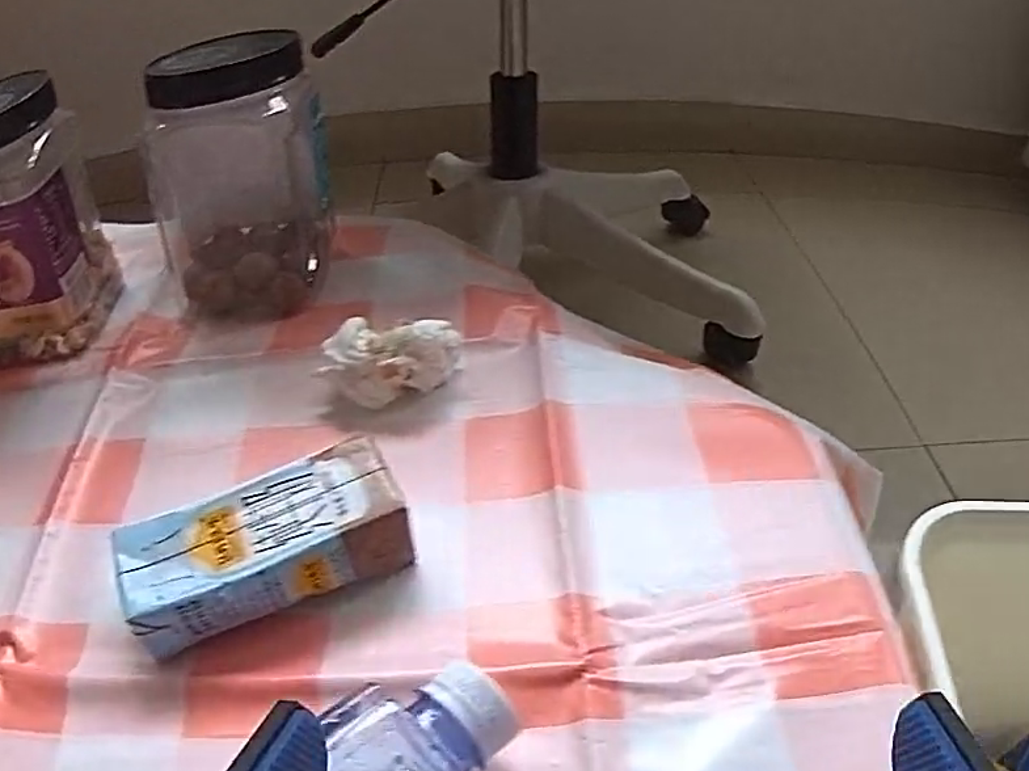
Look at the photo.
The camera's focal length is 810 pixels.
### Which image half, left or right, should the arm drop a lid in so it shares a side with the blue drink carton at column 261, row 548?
left

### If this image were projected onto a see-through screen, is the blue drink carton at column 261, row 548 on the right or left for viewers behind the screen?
right

